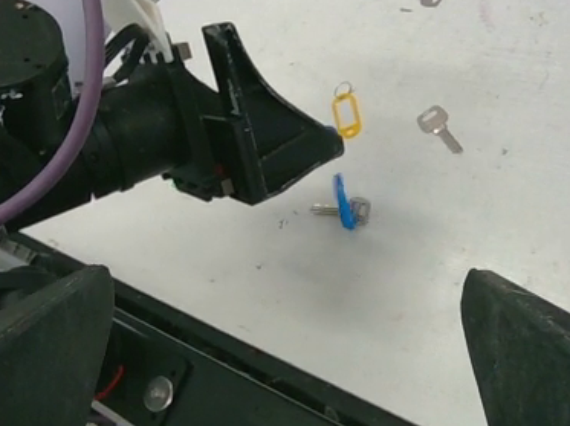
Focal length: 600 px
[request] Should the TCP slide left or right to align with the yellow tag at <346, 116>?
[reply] right
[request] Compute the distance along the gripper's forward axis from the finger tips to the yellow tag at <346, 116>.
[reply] 34.4 centimeters
